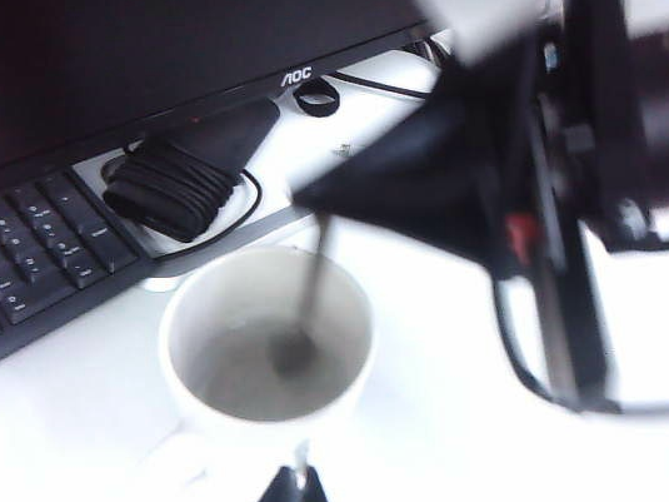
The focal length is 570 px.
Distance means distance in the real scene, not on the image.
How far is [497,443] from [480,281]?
121 mm

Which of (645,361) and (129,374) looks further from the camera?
(645,361)

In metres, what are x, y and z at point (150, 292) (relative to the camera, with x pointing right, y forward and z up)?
(-0.118, 0.371, -0.027)

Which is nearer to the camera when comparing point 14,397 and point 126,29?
point 126,29

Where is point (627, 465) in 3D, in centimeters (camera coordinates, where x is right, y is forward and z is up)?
(17.4, 33.2, -12.7)

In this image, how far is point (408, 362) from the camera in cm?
36.0

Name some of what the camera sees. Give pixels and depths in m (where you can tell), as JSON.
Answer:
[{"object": "cup", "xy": [196, 389]}, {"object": "black keyboard", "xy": [33, 251], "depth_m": 0.349}, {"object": "thin grey spoon", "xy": [311, 284], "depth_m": 0.255}, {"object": "coiled black power adapter", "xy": [184, 169], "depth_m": 0.395}]

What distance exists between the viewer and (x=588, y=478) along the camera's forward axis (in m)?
0.324

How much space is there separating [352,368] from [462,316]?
0.551ft

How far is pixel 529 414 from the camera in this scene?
0.345 metres

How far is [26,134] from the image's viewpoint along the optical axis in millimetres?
293

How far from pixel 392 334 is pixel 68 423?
0.639ft

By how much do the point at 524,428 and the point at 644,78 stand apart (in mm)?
246

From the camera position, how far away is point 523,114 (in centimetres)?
16.5

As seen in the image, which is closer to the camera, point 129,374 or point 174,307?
point 174,307

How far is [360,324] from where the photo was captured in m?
0.236

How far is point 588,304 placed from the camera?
14.7 centimetres

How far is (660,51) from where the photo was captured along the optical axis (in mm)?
152
